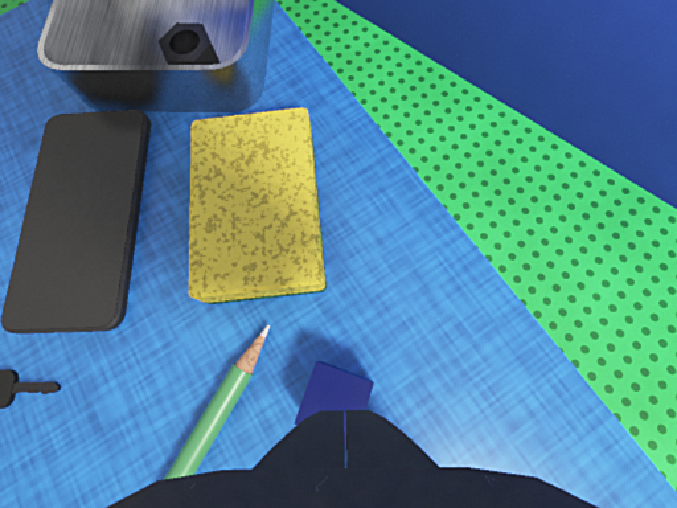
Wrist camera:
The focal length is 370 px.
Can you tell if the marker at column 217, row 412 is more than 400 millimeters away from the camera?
nope
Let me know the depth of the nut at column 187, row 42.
257 millimeters
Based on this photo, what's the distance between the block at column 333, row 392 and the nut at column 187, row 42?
252 millimeters
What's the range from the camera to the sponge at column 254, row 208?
203 millimeters
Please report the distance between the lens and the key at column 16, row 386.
204 millimeters
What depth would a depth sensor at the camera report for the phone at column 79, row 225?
224 millimeters
